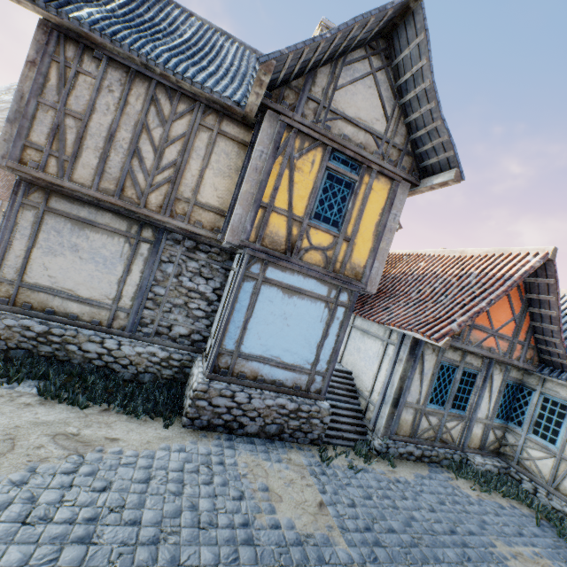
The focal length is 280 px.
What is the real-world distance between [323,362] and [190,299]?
3.82m

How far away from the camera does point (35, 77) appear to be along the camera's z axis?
5.61m

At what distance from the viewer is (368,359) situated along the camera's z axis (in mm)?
8820

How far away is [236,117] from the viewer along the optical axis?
6766 mm

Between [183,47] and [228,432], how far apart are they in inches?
362

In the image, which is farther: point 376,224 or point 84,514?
point 376,224

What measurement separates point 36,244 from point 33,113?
2.66m

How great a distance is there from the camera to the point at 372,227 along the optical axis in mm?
7188

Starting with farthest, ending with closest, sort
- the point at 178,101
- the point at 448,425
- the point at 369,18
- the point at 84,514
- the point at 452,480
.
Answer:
the point at 448,425
the point at 452,480
the point at 178,101
the point at 369,18
the point at 84,514

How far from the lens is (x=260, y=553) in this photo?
3760mm

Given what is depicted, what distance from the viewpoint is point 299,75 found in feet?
20.3

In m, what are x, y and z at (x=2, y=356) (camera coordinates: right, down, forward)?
(-6.16, 1.60, 6.21)

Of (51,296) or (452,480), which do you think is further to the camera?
(452,480)

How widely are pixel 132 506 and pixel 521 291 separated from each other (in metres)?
9.84

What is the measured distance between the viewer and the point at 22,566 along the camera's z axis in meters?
2.83

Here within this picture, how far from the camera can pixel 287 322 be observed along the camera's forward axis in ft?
21.9

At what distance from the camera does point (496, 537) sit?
5.66 m

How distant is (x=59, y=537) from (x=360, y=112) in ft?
29.2

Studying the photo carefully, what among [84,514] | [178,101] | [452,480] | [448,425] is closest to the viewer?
[84,514]

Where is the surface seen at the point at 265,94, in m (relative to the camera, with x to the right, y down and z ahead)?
(-0.38, -4.01, 6.00)

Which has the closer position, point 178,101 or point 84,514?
point 84,514

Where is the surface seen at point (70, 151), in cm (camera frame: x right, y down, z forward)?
(-444, -274, 591)

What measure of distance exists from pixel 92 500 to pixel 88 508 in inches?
5.0
